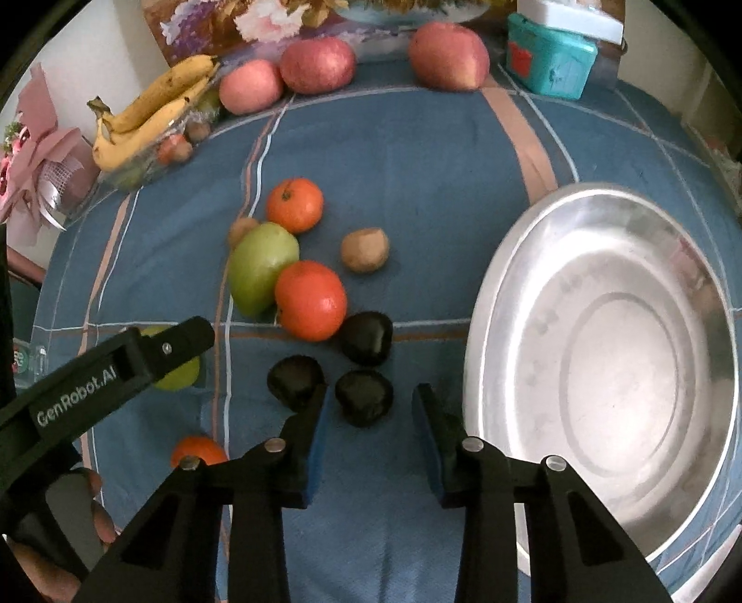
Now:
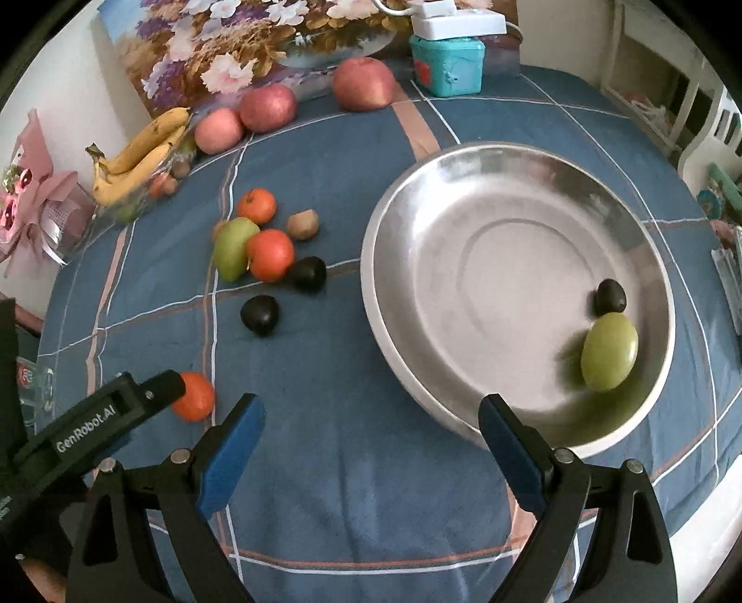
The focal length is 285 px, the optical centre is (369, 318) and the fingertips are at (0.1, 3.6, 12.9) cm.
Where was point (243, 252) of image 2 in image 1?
[272, 286]
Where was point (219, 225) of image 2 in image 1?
[240, 223]
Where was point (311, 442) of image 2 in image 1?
[353, 543]
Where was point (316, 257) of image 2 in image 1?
[380, 313]
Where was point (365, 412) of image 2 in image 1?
[421, 525]
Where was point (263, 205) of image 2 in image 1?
[306, 207]
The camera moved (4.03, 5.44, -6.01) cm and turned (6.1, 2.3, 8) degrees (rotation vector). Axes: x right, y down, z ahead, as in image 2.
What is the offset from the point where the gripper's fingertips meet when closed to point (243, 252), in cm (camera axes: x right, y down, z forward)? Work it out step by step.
Same point in image 1: (272, 286)
Lens distortion: small
Corrected for the turn = (272, 286) rotated by (-6.1, -2.3, -8) degrees = (258, 331)
Disparity in y = 331 - 252 = 79 px
Pixels from centre = 331 - 318 = 13 px
Depth = (focal length * move down - pixels from centre * move ahead) / disparity = (285 * 5.44 - 13 * (-6.01)) / 79 = (1550.4 - (-78.13)) / 79 = 1628.53 / 79 = 20.6 cm
Right of the camera: about -10.0 cm
Down from the camera: about -5.2 cm
Offset = (right, down, depth) - fingertips = (-10.0, -5.2, 20.6) - (0.1, 3.6, 12.9) = (-10.1, -8.8, 7.7) cm
Between the fingers? no
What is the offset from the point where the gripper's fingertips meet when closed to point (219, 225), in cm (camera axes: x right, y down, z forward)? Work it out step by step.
Same point in image 1: (240, 223)
Lens distortion: too large to triangulate
Depth by eye: about 22.3 cm
Right of the camera: about -13.6 cm
Down from the camera: about -8.4 cm
Offset = (right, down, depth) - fingertips = (-13.6, -8.4, 22.3) - (0.1, 3.6, 12.9) = (-13.7, -12.0, 9.4) cm
Between the fingers? no
